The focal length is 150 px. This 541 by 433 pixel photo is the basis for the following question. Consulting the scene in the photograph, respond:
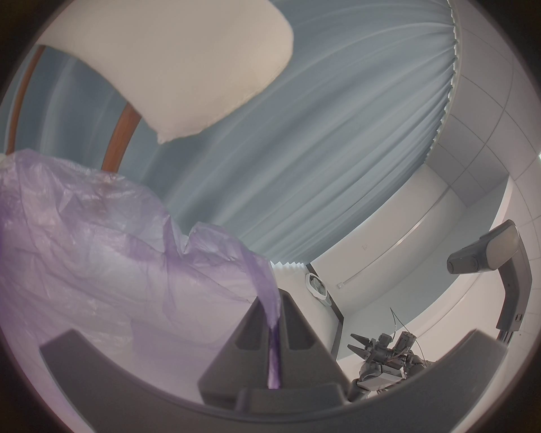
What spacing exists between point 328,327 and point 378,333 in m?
0.607

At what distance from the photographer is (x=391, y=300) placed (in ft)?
4.281

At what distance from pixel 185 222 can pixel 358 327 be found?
1943 millimetres

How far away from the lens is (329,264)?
2.105 m

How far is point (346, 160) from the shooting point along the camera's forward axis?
66.0cm

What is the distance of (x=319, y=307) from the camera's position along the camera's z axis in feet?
5.173

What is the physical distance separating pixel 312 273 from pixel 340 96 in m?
2.261

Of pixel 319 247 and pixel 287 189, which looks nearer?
pixel 287 189

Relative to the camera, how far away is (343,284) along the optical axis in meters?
1.927

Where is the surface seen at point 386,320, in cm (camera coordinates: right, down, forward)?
(114.6, 102.2, 101.1)

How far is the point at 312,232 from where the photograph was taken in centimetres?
124.3

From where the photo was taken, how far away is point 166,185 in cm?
35.8

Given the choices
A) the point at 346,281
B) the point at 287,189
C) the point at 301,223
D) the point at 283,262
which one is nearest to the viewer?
the point at 287,189

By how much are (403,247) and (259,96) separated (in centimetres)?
251.2

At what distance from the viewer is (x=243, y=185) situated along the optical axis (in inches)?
19.55

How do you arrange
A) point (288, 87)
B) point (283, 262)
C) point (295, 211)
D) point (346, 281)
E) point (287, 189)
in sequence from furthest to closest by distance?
point (346, 281)
point (283, 262)
point (295, 211)
point (287, 189)
point (288, 87)

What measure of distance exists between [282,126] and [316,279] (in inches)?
82.84

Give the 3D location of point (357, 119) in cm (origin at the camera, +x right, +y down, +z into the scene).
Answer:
(39.0, -43.9, 52.1)

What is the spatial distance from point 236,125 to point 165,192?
0.272 metres

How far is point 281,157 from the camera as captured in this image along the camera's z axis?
46.0cm

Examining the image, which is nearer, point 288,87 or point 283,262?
point 288,87

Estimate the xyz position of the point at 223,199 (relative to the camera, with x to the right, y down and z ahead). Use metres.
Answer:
(-0.172, -0.066, 0.521)
